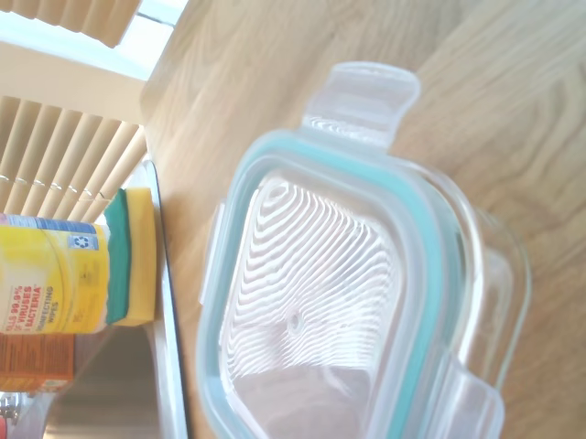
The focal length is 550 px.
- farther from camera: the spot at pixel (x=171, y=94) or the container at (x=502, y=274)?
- the spot at pixel (x=171, y=94)
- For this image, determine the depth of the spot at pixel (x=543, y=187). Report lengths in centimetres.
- 19.0 centimetres
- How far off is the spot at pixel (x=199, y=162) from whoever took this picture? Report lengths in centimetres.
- 40.8 centimetres
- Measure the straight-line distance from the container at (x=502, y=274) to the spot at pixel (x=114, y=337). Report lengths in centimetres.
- 40.7 centimetres
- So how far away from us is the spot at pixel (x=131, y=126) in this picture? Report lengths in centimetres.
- 63.7 centimetres
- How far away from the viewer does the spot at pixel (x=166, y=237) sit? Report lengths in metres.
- 0.442 metres
